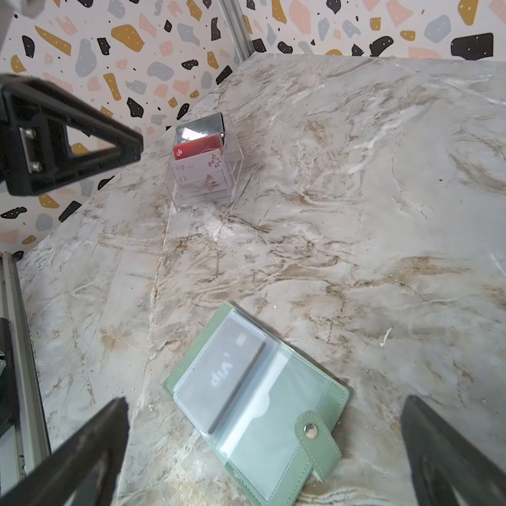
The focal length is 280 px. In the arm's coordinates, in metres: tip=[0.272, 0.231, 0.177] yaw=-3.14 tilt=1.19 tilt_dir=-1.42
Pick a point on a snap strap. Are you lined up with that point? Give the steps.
Snap strap: pixel (313, 433)
Spot straight below the gripper: (334, 460)
Offset right in the picture ≈ -0.010 m
Offset up in the picture ≈ 0.014 m
Picture right, in the arm's axes = (cos(yaw), sin(yaw)) = (cos(-3.14), sin(-3.14)) = (-1.000, -0.002)
Picture up, in the arm's axes = (-sin(yaw), cos(yaw)) = (0.002, -1.000)
Move = offset right × picture right + offset up × picture up = -0.010 × (-1.000, -0.002) + 0.014 × (0.002, -1.000) = (0.010, -0.014) m
New position = tip + move = (0.272, 0.231) + (0.010, -0.014) = (0.282, 0.217) m
Distance to move = √(0.010² + (-0.014)²) = 0.017 m
Lined up (within 0.02 m)? 0.017 < 0.02, so yes
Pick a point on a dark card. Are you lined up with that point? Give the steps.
Dark card: pixel (200, 127)
Spot straight below the gripper: (334, 460)
Offset right in the picture ≈ -0.134 m
Offset up in the picture ≈ 0.410 m
Picture right, in the arm's axes = (cos(yaw), sin(yaw)) = (cos(-3.14), sin(-3.14)) = (-1.000, -0.002)
Picture up, in the arm's axes = (-sin(yaw), cos(yaw)) = (0.002, -1.000)
Move = offset right × picture right + offset up × picture up = -0.134 × (-1.000, -0.002) + 0.410 × (0.002, -1.000) = (0.135, -0.410) m
New position = tip + move = (0.272, 0.231) + (0.135, -0.410) = (0.407, -0.179) m
Distance to move = √(0.135² + (-0.410)²) = 0.432 m
Lined up (within 0.02 m)? 0.432 ≥ 0.02, so no
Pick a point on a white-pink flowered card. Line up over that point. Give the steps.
White-pink flowered card: pixel (202, 175)
Spot straight below the gripper: (334, 460)
Offset right in the picture ≈ -0.140 m
Offset up in the picture ≈ 0.340 m
Picture right, in the arm's axes = (cos(yaw), sin(yaw)) = (cos(-3.14), sin(-3.14)) = (-1.000, -0.002)
Picture up, in the arm's axes = (-sin(yaw), cos(yaw)) = (0.002, -1.000)
Move = offset right × picture right + offset up × picture up = -0.140 × (-1.000, -0.002) + 0.340 × (0.002, -1.000) = (0.141, -0.340) m
New position = tip + move = (0.272, 0.231) + (0.141, -0.340) = (0.413, -0.109) m
Distance to move = √(0.141² + (-0.340)²) = 0.368 m
Lined up to begin with (within 0.02 m)? 0.368 ≥ 0.02, so no
